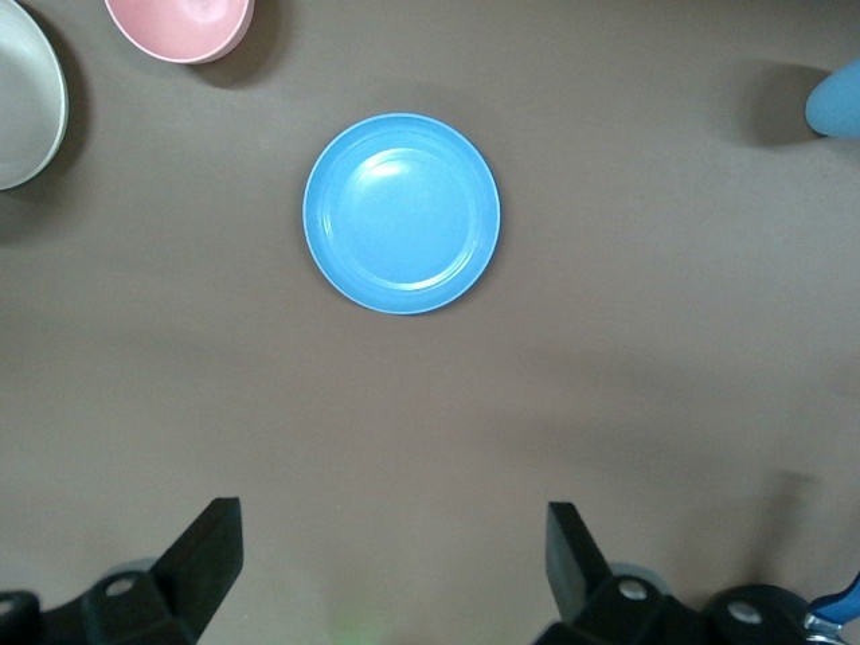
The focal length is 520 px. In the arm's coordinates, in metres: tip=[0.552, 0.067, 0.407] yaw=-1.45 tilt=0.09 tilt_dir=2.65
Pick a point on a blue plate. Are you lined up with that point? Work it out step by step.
Blue plate: pixel (402, 212)
Where the gripper would land: (439, 310)
Gap right in the picture ≈ -0.037 m
Gap up in the picture ≈ 0.100 m
Picture right, in the arm's axes = (cos(yaw), sin(yaw)) = (cos(-1.45), sin(-1.45)) = (0.121, -0.993)
Picture up, in the arm's axes = (-sin(yaw), cos(yaw)) = (0.993, 0.121)
Move = gap right · picture right + gap up · picture up = -0.037 · (0.121, -0.993) + 0.100 · (0.993, 0.121) = (0.095, 0.049) m
New position = tip + move = (0.552, 0.067) + (0.095, 0.049) = (0.647, 0.116) m
Length of the move = √(0.095² + 0.049²) = 0.107 m
Lined up (within 0.02 m)? 0.107 ≥ 0.02, so no
